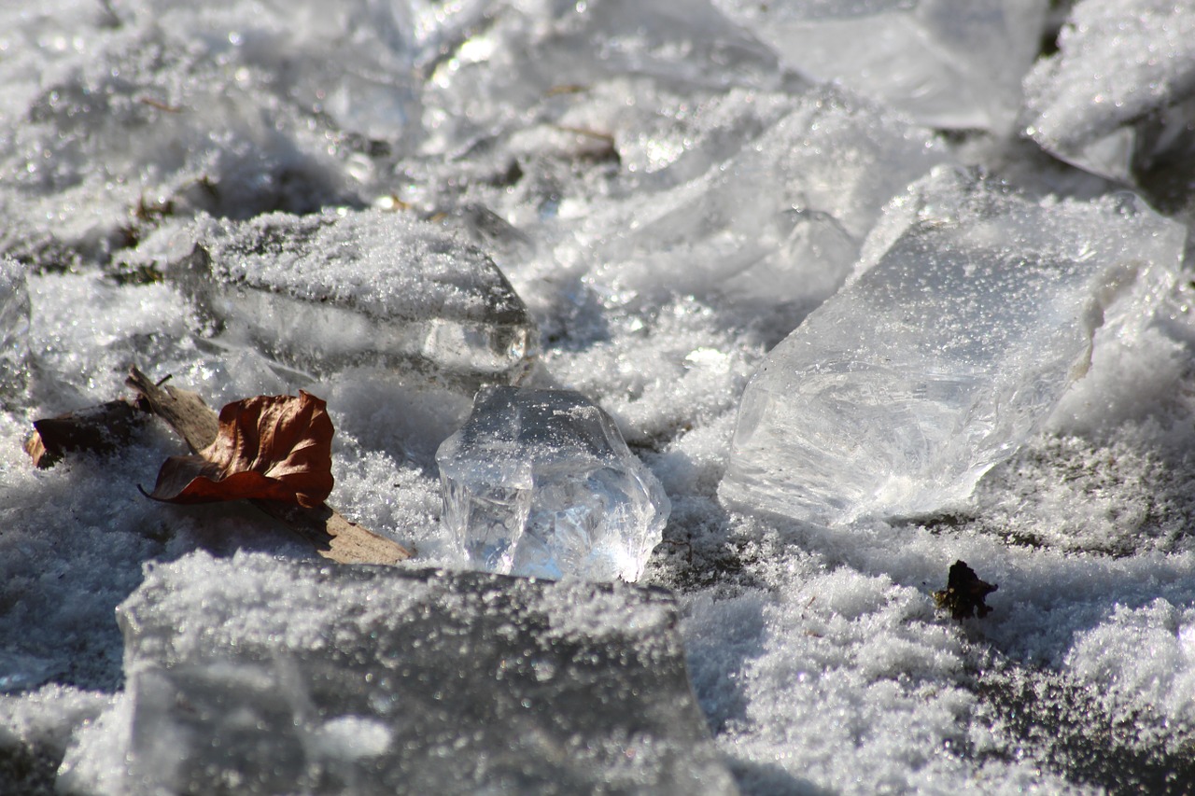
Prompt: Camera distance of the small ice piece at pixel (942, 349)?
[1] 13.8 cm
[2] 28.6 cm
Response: [2] 28.6 cm

